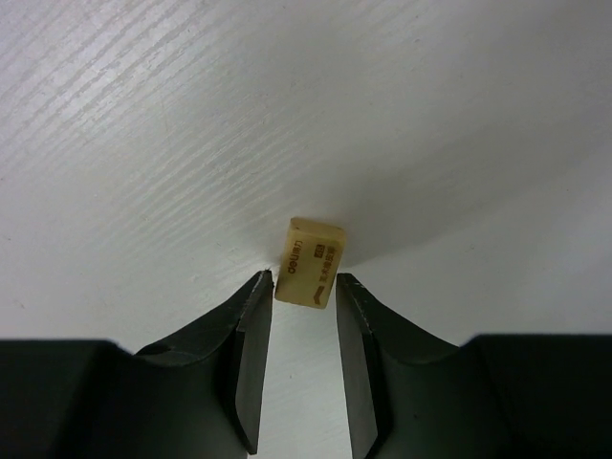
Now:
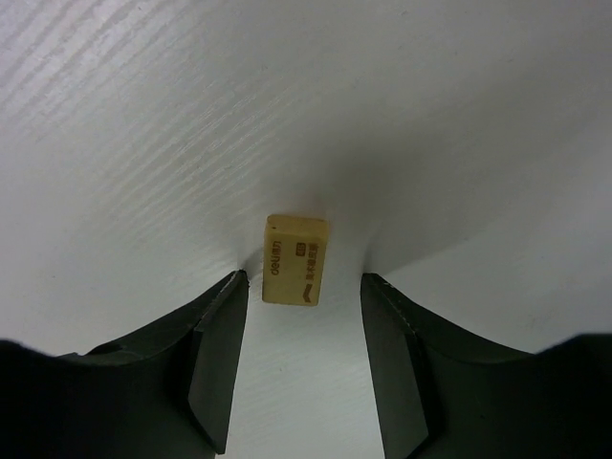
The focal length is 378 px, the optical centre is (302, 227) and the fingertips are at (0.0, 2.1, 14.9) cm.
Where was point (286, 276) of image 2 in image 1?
[302, 276]
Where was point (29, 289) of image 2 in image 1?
[58, 285]
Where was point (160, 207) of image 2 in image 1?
[189, 208]
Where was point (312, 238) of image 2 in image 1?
[331, 241]
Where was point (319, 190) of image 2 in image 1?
[335, 198]
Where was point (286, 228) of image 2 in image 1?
[308, 229]
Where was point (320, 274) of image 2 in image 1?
[333, 278]
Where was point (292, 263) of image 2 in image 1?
[309, 263]
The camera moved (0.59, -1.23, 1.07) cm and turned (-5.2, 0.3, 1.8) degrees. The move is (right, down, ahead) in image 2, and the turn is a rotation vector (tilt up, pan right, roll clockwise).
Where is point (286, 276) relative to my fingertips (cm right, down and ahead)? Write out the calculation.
Match in image 1: (302, 276)
Lens distortion: small
Corrected for the turn = (302, 276) rotated by (5.2, -0.3, -1.8) degrees = (301, 241)
Shift in y = 241 - 276 = -35 px
Pixels from centre = 241 - 227 = 14 px
Depth = (focal length * move down - pixels from centre * move ahead) / shift = (378 * (-1.23) - 14 * 1.07) / (-35) = (-464.94 - 14.98) / (-35) = -479.92 / (-35) = 13.7 cm
Right of the camera = (x - centre x) * depth / focal length = (286 - 302) * 13.7 / 378 = -0.6 cm
Down from the camera = (y - centre y) * depth / focal length = (276 - 227) * 13.7 / 378 = 1.8 cm
Offset = (right, down, depth) - fingertips = (-0.6, 1.8, 13.7) - (0.0, 2.1, 14.9) = (-0.6, -0.3, -1.2) cm
If I closed now, would that point be between the fingertips? maybe
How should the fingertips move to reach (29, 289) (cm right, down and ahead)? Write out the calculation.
Match in image 1: (58, 285)
Lens distortion: small
Corrected for the turn = (58, 285) rotated by (5.2, -0.3, -1.8) degrees = (59, 258)
Shift in y = 258 - 289 = -31 px
Pixels from centre = 258 - 227 = 31 px
Depth = (focal length * move down - pixels from centre * move ahead) / shift = (378 * (-1.23) - 31 * 1.07) / (-31) = (-464.94 - 33.17) / (-31) = -498.11 / (-31) = 16.1 cm
Right of the camera: about -11.8 cm
Down from the camera: about 2.7 cm
Offset = (right, down, depth) - fingertips = (-11.8, 2.7, 16.1) - (0.0, 2.1, 14.9) = (-11.8, 0.6, 1.2) cm
If I closed now, would that point be between the fingertips? no
